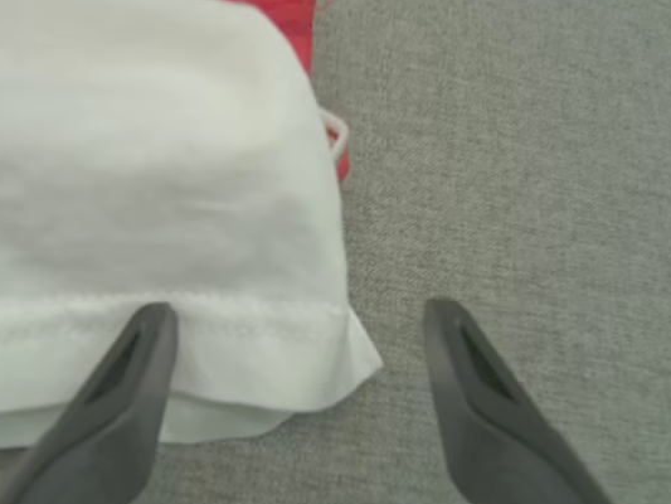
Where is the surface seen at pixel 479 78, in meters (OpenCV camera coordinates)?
(0.039, -0.048, 0.179)

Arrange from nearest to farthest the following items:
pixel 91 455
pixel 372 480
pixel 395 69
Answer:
pixel 91 455 < pixel 372 480 < pixel 395 69

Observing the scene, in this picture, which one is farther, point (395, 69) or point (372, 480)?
point (395, 69)

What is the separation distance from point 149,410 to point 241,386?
0.024 metres

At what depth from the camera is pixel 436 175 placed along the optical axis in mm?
158

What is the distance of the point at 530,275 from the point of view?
15.1 centimetres

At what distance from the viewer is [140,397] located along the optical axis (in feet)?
0.277

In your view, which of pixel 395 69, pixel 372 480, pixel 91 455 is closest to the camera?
pixel 91 455

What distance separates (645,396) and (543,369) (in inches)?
0.97

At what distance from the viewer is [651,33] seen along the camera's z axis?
0.699 feet

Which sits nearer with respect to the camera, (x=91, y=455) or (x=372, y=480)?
(x=91, y=455)

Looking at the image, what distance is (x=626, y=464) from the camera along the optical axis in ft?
0.446

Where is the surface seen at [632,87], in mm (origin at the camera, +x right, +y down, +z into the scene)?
(88, -49, 195)

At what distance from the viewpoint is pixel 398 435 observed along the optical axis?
0.413ft

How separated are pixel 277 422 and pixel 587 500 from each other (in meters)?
0.062

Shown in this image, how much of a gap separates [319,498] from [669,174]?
133 mm

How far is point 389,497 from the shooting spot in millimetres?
120

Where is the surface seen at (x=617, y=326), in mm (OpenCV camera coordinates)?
(65, 18, 151)

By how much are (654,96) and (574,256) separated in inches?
2.82

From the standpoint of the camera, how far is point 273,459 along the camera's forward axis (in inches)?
4.64

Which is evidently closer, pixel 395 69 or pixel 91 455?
pixel 91 455

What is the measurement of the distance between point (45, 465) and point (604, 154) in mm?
160

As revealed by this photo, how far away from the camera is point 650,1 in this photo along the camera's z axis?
0.223 metres
